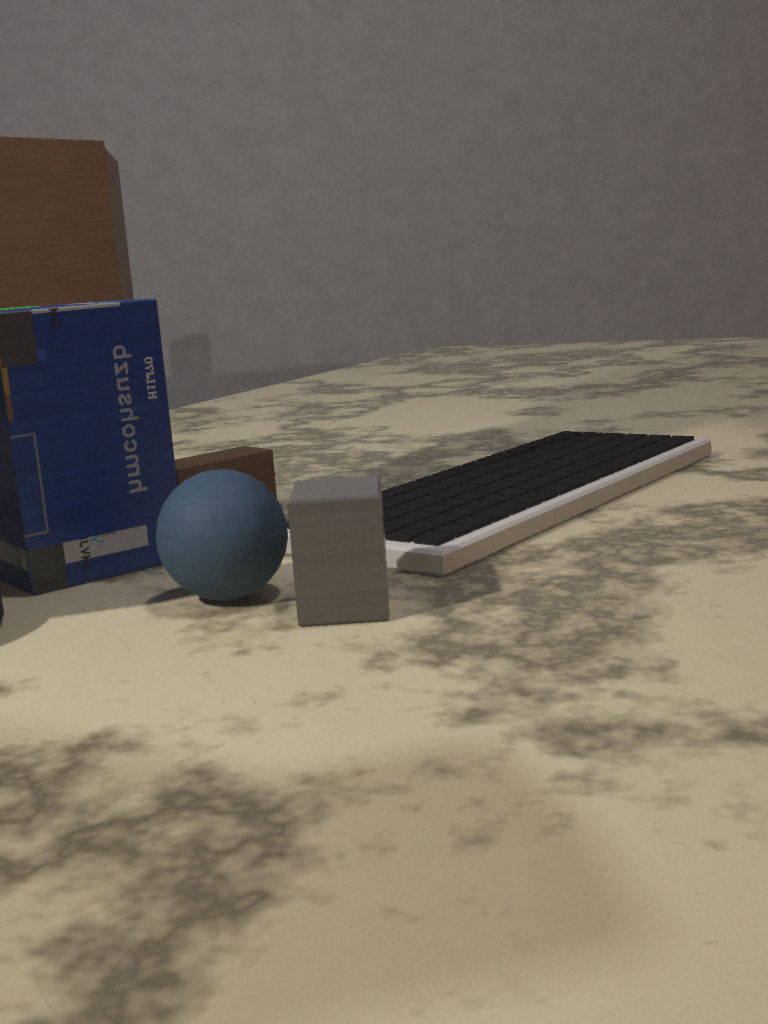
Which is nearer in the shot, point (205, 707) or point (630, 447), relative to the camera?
point (205, 707)

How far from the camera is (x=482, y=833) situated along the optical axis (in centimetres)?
33.7

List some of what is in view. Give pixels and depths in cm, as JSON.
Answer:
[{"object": "ball", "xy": [221, 534], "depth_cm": 55.6}]

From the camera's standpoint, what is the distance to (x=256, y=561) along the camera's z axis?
1.856 ft

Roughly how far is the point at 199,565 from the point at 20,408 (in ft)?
0.453

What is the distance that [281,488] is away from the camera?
875mm

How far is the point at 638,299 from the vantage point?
4.250 metres

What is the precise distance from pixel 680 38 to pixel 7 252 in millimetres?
3359

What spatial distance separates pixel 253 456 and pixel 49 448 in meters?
0.138

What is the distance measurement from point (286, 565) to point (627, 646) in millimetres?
232

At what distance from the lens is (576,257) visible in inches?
164.74

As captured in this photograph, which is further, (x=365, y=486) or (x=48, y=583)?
(x=48, y=583)

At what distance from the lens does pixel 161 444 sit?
0.661 metres

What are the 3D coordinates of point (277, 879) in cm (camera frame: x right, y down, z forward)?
(-3.0, 10.2, 32.0)

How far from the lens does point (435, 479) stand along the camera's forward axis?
0.778 m

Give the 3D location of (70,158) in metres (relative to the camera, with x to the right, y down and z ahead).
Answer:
(-0.397, -0.447, 1.461)

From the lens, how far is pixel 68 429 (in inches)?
24.61

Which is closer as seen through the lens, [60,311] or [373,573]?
[373,573]
